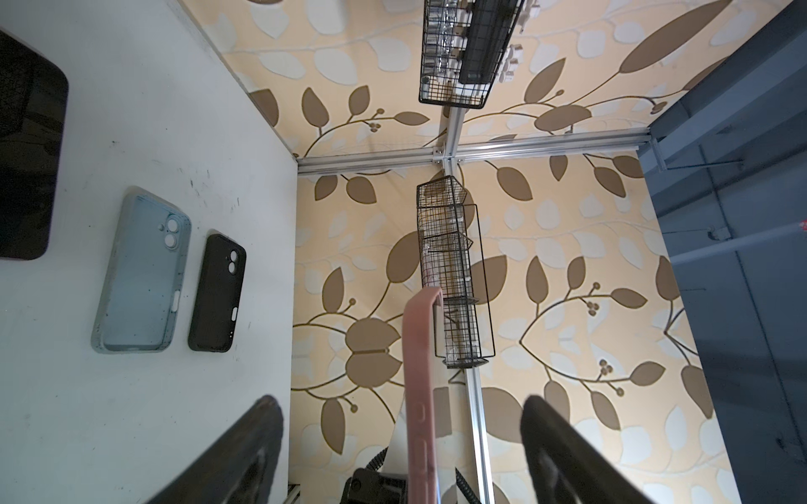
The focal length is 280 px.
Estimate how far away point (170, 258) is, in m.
0.33
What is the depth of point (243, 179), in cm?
48.8
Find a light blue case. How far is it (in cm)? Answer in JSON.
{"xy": [140, 270], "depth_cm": 29.0}
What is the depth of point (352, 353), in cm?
68.9
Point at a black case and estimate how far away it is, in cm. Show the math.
Position in the image: (217, 292)
Endpoints: (208, 351), (228, 238)
Apparent span = sqrt((228 - 208)**2 + (351 - 238)**2) = 115 px
True span ~ 15.3 cm
Depth = focal length * true span / apparent span = 280 * 15.3 / 115 = 37.3 cm
